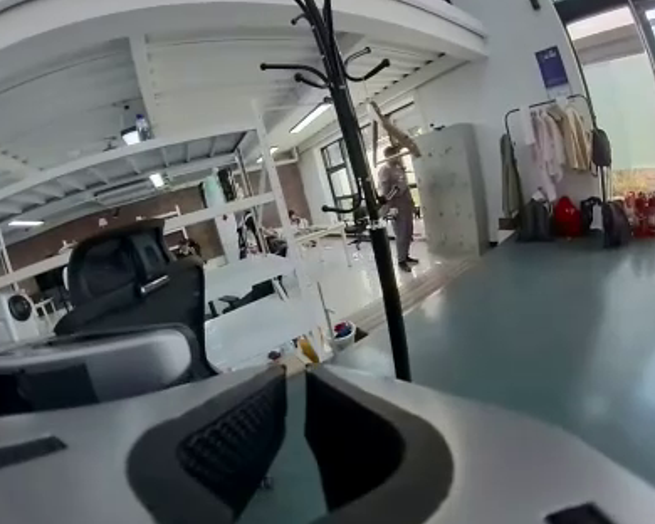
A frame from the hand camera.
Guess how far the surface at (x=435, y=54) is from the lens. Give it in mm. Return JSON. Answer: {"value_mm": 2916}
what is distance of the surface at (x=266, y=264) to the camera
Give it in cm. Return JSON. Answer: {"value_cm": 160.5}
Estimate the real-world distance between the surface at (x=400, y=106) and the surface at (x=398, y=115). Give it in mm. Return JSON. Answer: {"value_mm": 189}
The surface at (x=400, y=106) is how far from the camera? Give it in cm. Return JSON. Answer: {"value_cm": 408.5}
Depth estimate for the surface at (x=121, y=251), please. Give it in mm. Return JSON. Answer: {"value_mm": 503}
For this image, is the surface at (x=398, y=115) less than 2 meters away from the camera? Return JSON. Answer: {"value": false}
